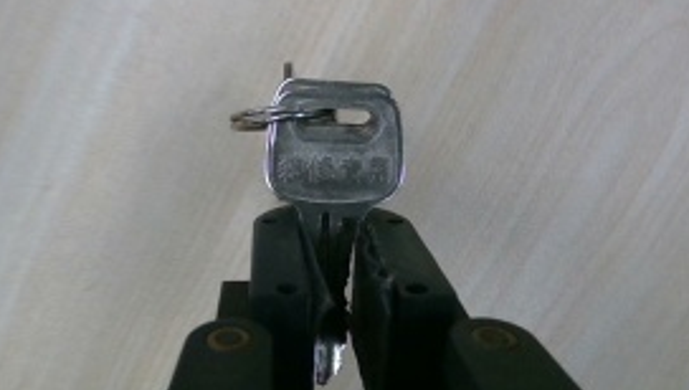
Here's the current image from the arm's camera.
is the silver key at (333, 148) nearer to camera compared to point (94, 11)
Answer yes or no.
Yes

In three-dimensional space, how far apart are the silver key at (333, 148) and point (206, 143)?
6 cm

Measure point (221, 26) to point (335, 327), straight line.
9 cm

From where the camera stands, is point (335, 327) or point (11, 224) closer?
Point (335, 327)

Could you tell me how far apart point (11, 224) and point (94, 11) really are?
6 cm

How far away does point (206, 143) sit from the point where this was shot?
15 cm

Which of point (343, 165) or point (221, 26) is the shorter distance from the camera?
Point (343, 165)

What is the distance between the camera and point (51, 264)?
15 cm

